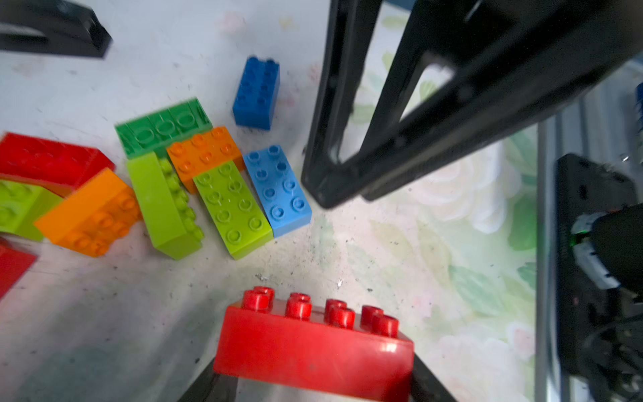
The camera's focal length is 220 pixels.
- Reading the picture as a north-up map, is the green brick located at (239,219) further south than the blue brick located at (253,109)?
- Yes
- If a crop box centered on the blue brick located at (253,109) were slid until it was centered on the orange brick located at (94,216), would it slide left or right?
- Left
- Which way does the green brick located at (239,219) slide in the picture if it's pulled away from the orange brick located at (94,216), left or right?
- Right
